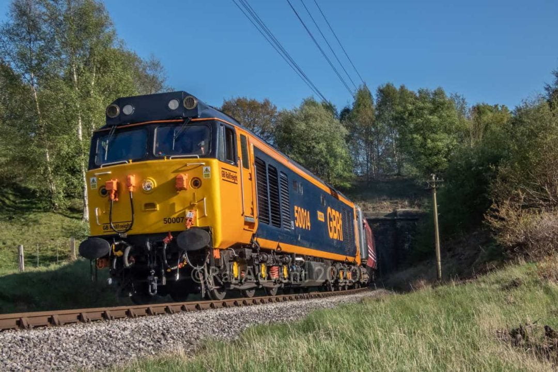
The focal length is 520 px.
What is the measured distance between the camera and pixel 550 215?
19234 mm

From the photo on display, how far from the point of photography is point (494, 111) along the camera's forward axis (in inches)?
3110

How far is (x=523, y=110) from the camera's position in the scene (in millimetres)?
30828

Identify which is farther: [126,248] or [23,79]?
[23,79]

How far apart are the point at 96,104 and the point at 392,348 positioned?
1057 inches

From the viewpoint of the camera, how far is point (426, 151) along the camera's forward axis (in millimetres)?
52531

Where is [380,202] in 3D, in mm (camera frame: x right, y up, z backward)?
(10321, -1707, -52812)

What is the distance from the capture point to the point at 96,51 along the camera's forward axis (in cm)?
3106

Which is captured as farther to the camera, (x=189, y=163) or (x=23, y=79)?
(x=23, y=79)

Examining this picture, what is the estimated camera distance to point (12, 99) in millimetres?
31312

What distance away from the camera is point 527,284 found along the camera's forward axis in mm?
11648

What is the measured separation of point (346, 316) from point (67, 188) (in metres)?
30.5

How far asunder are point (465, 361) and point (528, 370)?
552 mm

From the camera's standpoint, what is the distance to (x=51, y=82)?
95.0 ft

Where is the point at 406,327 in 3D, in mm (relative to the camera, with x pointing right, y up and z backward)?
(1588, -1768, -6477)

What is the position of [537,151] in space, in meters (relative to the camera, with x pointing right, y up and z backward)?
(12.59, 1.67, -25.30)

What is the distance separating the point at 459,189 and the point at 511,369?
32772 mm

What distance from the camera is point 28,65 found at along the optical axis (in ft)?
98.2

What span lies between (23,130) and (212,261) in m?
25.8

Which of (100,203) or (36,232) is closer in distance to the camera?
(100,203)

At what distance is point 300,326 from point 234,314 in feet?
5.59

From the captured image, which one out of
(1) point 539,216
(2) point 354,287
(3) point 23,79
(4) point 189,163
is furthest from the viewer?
(3) point 23,79

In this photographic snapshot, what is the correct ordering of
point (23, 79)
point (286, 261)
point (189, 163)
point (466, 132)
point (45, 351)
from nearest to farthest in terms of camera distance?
point (45, 351)
point (189, 163)
point (286, 261)
point (23, 79)
point (466, 132)
